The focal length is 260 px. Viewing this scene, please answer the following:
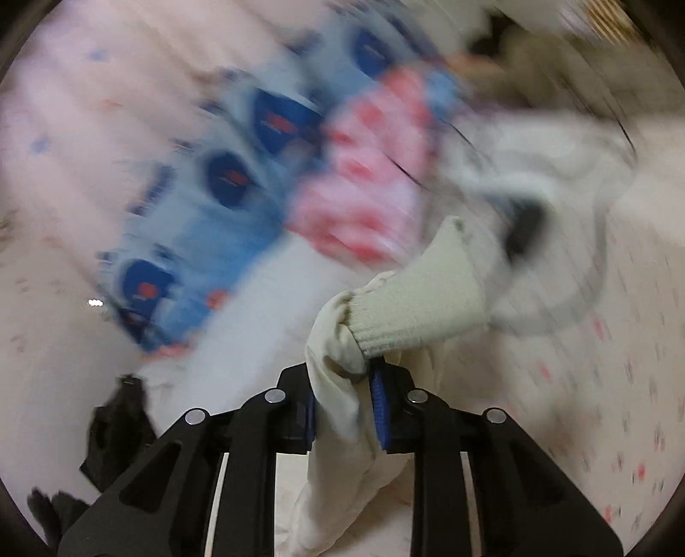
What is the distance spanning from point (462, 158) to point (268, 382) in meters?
0.474

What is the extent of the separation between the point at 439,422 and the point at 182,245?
89.8cm

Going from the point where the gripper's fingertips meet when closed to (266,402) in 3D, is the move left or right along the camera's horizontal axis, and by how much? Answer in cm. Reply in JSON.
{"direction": "left", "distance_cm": 2.6}

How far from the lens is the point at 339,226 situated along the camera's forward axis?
43.2cm

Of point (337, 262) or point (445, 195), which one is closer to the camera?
point (445, 195)

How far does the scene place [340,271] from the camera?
0.442m

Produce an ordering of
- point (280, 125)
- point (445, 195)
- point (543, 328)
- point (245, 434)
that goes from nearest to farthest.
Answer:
point (245, 434), point (543, 328), point (445, 195), point (280, 125)

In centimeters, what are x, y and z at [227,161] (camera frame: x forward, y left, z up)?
(69.2, 35.4, 36.6)

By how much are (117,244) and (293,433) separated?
100.8 cm

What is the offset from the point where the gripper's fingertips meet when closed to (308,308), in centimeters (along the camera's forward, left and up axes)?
(32.9, 6.2, -1.1)

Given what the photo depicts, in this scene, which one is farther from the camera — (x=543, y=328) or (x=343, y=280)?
(x=343, y=280)

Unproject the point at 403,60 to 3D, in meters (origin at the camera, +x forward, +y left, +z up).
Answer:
(0.600, -0.195, 0.701)

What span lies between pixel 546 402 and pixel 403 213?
0.324 m

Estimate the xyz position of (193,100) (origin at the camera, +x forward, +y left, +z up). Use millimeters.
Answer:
(502, 405, 492)

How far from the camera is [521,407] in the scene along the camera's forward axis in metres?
0.151

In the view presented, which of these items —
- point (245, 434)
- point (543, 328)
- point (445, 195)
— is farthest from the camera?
point (445, 195)

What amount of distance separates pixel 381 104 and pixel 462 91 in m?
0.166

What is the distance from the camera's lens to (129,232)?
2.216 ft

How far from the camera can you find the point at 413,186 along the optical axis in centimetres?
39.3

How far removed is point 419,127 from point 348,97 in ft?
1.200

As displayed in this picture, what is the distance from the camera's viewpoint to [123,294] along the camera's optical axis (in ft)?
2.437

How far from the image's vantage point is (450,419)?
0.065 metres

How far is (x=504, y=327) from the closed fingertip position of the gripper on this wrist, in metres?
0.166

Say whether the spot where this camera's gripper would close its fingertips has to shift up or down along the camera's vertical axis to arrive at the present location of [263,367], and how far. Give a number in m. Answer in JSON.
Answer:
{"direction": "down", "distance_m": 0.121}

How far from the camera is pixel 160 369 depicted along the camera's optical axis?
0.782 metres

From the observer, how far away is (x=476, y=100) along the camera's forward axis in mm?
338

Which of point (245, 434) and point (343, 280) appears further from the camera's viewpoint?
point (343, 280)
